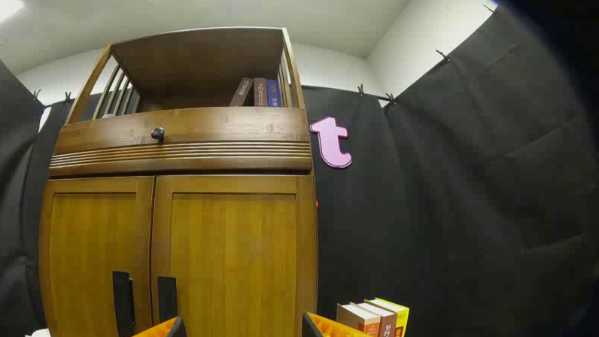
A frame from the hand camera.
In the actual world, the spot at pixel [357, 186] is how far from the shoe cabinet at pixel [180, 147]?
83.5 centimetres.

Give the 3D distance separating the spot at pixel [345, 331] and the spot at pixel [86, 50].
296.7 centimetres.

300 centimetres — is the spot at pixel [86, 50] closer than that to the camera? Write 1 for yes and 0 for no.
1

